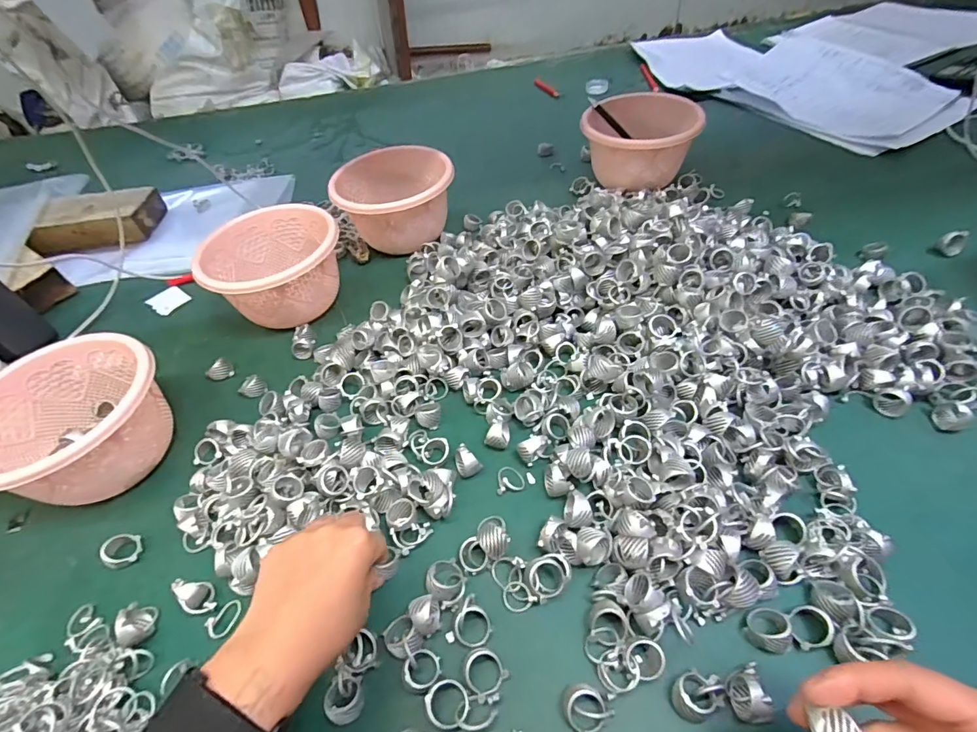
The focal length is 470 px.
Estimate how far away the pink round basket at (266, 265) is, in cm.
52.1
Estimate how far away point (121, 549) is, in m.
0.357
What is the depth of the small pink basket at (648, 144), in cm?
63.0
